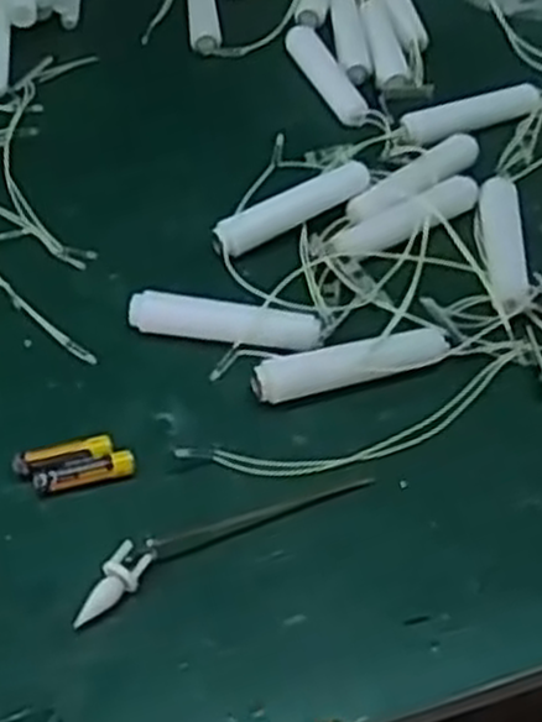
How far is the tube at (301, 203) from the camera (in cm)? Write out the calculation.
Edge pixels: (215, 245), (367, 169)
Real size ≈ 8.9 cm
Apparent size = √((367 − 215)² + (245 − 169)²) = 170 px
Focal length ≈ 970 px
Depth = focal length × real size ÷ apparent size = 970 × 8.9 ÷ 170 = 50.8 cm
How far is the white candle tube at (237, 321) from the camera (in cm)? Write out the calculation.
Edge pixels: (127, 309), (323, 332)
Real size ≈ 9.3 cm
Apparent size = √((323 − 127)² + (332 − 309)²) = 197 px
Depth = focal length × real size ÷ apparent size = 970 × 9.3 ÷ 197 = 45.8 cm
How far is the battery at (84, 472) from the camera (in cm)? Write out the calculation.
Edge pixels: (33, 486), (135, 460)
Real size ≈ 4.4 cm
Apparent size = √((135 − 33)² + (486 − 460)²) = 105 px
Depth = focal length × real size ÷ apparent size = 970 × 4.4 ÷ 105 = 40.6 cm
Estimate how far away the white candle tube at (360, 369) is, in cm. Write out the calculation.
Edge pixels: (251, 386), (446, 338)
Real size ≈ 9.1 cm
Apparent size = √((446 − 251)² + (386 − 338)²) = 201 px
Depth = focal length × real size ÷ apparent size = 970 × 9.1 ÷ 201 = 43.9 cm
